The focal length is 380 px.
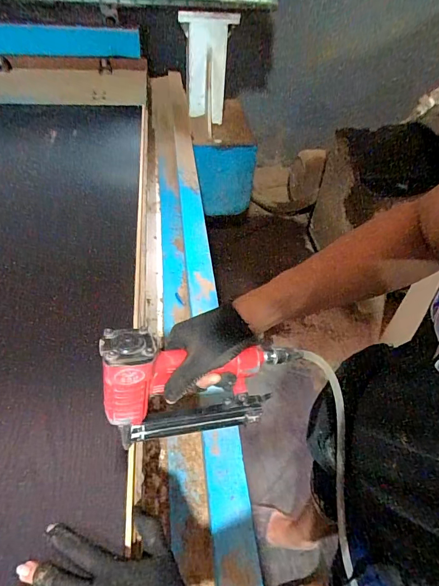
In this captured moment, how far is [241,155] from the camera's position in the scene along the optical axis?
169.2 centimetres

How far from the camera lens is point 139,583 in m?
0.40

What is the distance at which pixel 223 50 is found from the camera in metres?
1.49

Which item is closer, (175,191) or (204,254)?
(204,254)

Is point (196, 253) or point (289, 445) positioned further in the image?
point (289, 445)

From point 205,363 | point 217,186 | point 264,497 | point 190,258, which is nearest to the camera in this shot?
point 205,363

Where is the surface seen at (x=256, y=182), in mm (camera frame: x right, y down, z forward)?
(261, -788, 2705)

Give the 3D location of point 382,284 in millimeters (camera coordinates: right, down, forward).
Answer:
(201, -10, 467)

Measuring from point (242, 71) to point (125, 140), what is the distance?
0.86 meters

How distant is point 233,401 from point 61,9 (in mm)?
1406

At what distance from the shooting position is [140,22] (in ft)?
4.48

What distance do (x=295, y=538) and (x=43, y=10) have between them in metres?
1.89

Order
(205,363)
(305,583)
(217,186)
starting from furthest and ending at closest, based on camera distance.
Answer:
(217,186) > (305,583) > (205,363)

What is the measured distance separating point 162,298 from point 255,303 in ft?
1.71

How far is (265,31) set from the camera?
159.0 cm

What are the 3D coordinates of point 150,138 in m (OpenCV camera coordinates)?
(-0.257, -0.575, 1.409)

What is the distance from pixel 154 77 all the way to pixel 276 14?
1.941ft

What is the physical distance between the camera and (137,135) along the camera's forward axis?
118.9cm

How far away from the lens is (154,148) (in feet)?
4.50

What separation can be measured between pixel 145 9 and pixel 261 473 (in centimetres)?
163.9

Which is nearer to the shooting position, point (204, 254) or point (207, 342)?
point (207, 342)

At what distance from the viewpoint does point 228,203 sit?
6.055 ft

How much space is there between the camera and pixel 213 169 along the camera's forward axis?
163.3 centimetres
